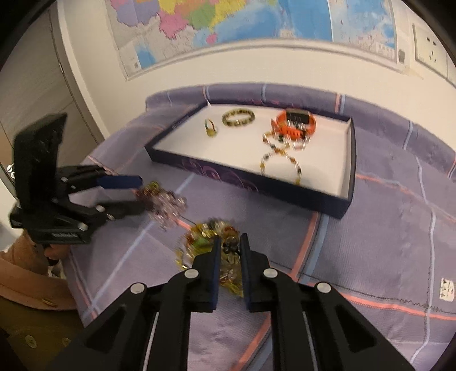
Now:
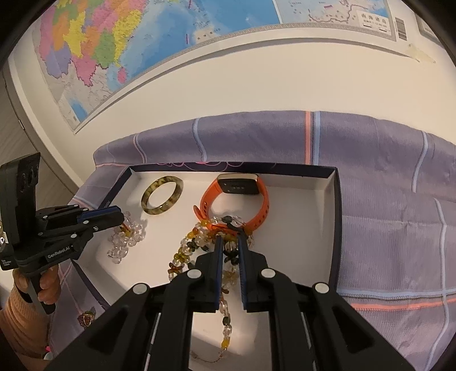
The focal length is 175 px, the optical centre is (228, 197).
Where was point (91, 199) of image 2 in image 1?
[157, 123]
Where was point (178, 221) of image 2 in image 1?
[255, 129]
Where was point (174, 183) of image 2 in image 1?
[247, 113]
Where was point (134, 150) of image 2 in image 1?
[202, 97]
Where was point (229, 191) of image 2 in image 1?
[291, 119]
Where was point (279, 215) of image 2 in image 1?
[320, 134]
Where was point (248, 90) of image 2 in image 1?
[304, 73]
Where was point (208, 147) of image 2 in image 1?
[271, 100]
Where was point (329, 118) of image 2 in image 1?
[350, 100]
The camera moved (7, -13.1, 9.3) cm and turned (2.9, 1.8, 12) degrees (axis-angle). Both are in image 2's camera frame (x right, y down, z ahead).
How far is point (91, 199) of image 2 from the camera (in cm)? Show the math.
In image 1: (157, 123)
Lens distortion: too large to triangulate
Depth by eye ≈ 30.2 cm
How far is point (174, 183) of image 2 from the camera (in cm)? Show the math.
In image 1: (247, 113)
Lens distortion: too large to triangulate
Depth by eye ≈ 23.0 cm
